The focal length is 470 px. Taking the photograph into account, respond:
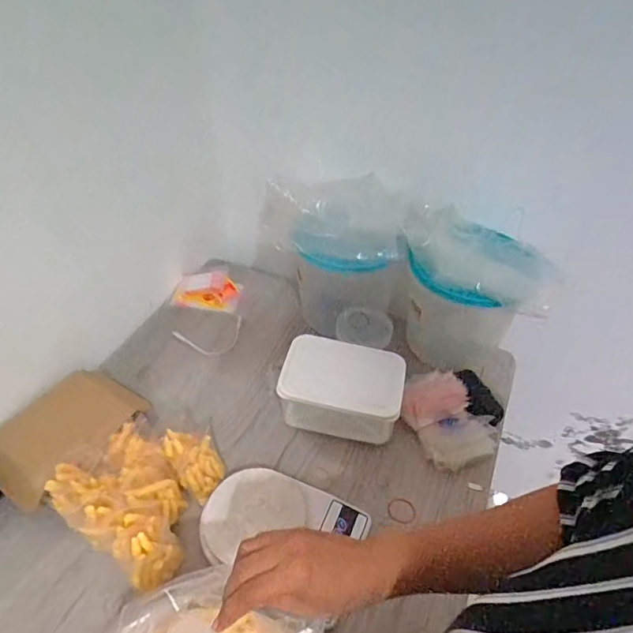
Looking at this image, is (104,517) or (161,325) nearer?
(104,517)

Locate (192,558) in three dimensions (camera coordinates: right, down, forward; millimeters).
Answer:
(-167, 324, 632)

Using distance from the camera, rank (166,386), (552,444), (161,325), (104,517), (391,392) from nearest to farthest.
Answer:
(104,517) → (391,392) → (166,386) → (161,325) → (552,444)

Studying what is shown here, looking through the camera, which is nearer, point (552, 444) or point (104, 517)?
point (104, 517)

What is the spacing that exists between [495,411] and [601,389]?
14.78 inches

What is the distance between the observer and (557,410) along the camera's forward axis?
1089 millimetres

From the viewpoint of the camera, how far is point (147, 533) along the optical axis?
58.9cm

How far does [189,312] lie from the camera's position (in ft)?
3.084

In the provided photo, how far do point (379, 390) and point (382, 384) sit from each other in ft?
0.039

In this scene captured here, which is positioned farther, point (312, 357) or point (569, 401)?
point (569, 401)

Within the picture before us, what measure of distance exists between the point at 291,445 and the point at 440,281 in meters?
0.348

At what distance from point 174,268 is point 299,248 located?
0.944ft

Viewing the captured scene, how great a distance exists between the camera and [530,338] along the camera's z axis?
3.053 feet

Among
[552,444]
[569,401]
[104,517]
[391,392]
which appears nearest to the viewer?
[104,517]

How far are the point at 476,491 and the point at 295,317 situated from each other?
45.9 cm

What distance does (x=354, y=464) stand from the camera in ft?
2.418

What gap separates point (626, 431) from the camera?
3.482 feet

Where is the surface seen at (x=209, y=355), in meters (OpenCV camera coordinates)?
(-0.202, 0.074, 0.889)

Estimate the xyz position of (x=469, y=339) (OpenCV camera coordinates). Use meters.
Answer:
(0.294, 0.045, 0.908)

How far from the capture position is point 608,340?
895 millimetres

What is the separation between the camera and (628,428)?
3.456 ft

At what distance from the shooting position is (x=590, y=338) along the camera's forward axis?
2.951ft

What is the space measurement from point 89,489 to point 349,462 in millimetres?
371
